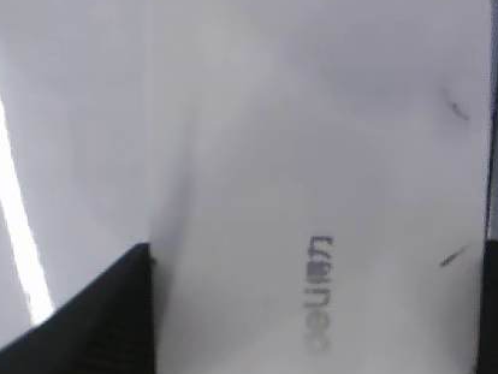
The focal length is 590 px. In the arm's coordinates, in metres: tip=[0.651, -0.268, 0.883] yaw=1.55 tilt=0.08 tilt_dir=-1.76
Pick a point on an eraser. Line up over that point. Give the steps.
Eraser: at (318, 154)
Where the gripper would land: (314, 279)
Error right in the picture ≈ 0.001 m
Error up in the picture ≈ 0.031 m
Picture right, in the arm's axes = (cos(yaw), sin(yaw)) = (cos(1.55), sin(1.55)) = (0.021, 1.000)
Picture up, in the arm's axes = (-sin(yaw), cos(yaw)) = (-1.000, 0.021)
Move = error right × picture right + error up × picture up = 0.001 × (0.021, 1.000) + 0.031 × (-1.000, 0.021) = (-0.031, 0.002) m
New position = tip + move = (0.651, -0.268) + (-0.031, 0.002) = (0.620, -0.266) m
Length of the move = √((-0.031)² + 0.002²) = 0.031 m
Lined up before moving (within 0.02 m)? 0.031 ≥ 0.02, so no
